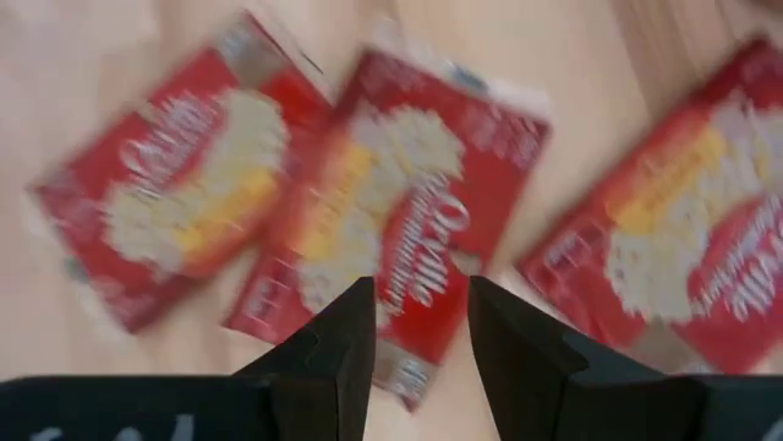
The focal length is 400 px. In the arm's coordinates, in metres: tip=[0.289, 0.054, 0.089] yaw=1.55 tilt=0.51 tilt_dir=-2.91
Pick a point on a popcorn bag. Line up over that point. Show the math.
Popcorn bag: at (159, 197)
Where the gripper would land: (434, 284)
Gap right in the image ≈ -0.146 m
Gap up in the image ≈ 0.046 m
Image right, in the arm's axes = (cos(yaw), sin(yaw)) = (cos(1.55), sin(1.55)) = (0.021, 1.000)
Image up, in the arm's axes = (-sin(yaw), cos(yaw)) = (-1.000, 0.021)
Move = gap right × image right + gap up × image up = -0.146 × (0.021, 1.000) + 0.046 × (-1.000, 0.021) = (-0.049, -0.145) m
New position = tip + move = (0.289, 0.054) + (-0.049, -0.145) = (0.240, -0.091) m
Length of the move = √((-0.049)² + (-0.145)²) = 0.153 m
Lined up already (within 0.02 m)? 0.153 ≥ 0.02, so no
